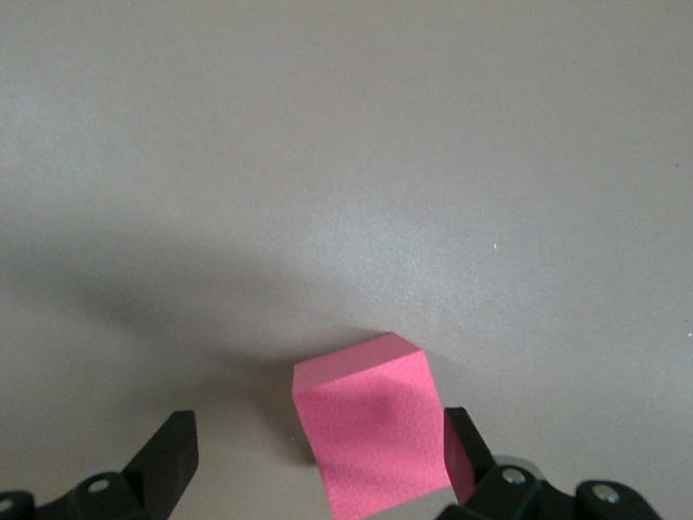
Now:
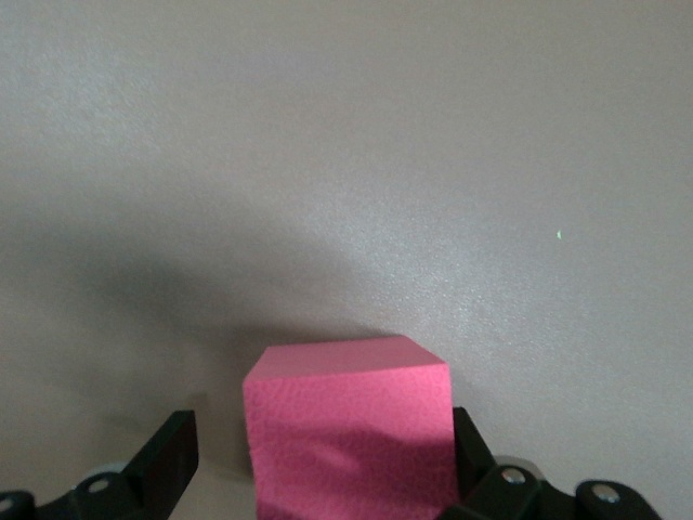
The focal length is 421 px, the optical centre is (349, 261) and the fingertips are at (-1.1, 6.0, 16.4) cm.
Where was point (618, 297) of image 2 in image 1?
[545, 287]
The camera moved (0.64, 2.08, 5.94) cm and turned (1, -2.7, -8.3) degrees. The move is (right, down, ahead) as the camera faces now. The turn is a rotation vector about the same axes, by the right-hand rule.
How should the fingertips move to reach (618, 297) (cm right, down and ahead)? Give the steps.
In image 1: (545, 287)
Lens distortion: small
Corrected for the turn = (545, 287) rotated by (-1, 2.7, 8.3) degrees = (563, 325)
Shift in x = 563 − 618 = -55 px
Pixels from centre = 563 − 349 = 214 px
Depth = (focal length × move right − pixels from centre × move ahead) / shift = (421 × 0.64 − 214 × 5.94) / (-55) = (269.44 − 1271.16) / (-55) = -1001.72 / (-55) = 18.2 cm
Right of the camera ≈ 11.8 cm
Down from the camera ≈ 1.6 cm
From the fingertips = (right, down, depth) − fingertips = (11.8, 1.6, 18.2) − (-1.1, 6.0, 16.4) = (12.9, -4.4, 1.8) cm
Is that point where the fingertips would close? no
